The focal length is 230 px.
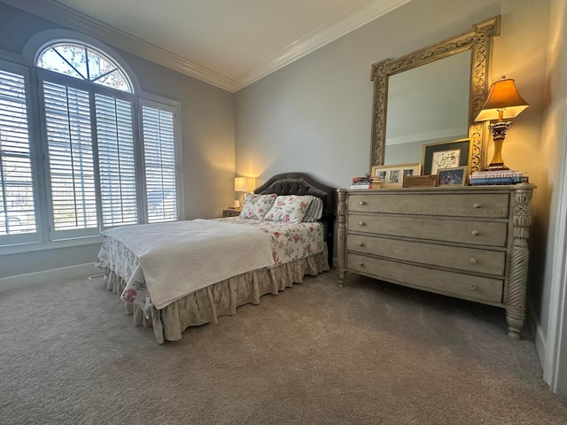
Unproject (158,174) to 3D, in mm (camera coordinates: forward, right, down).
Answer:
(3623, -1933, -581)

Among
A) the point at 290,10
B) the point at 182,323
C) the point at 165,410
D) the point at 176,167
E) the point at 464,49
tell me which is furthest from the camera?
the point at 176,167

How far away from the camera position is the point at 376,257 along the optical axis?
2178 millimetres

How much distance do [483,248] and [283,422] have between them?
1.66 m

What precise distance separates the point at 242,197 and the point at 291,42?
252 cm

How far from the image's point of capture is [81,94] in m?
2.90

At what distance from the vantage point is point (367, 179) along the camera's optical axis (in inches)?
94.3

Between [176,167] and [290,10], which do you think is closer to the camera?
[290,10]

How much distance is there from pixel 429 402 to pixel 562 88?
189cm

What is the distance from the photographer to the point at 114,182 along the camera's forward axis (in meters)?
3.19

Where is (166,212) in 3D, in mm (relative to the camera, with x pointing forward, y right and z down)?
(3754, -1861, 7)

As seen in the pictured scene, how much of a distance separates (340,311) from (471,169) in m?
1.67

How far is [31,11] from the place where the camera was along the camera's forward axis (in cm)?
254

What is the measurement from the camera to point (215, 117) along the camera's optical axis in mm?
4285

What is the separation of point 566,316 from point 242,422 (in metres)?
1.55

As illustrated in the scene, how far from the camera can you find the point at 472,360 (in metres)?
1.34

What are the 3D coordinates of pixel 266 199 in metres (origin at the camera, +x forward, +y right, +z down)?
(3.32, -0.24, -0.18)

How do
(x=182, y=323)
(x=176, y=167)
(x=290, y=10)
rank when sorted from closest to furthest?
(x=182, y=323) < (x=290, y=10) < (x=176, y=167)

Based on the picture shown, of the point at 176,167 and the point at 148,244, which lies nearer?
the point at 148,244

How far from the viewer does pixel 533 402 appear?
1.07 meters

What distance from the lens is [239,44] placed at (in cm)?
332

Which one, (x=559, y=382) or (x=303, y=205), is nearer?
(x=559, y=382)

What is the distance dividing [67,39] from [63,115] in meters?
0.92
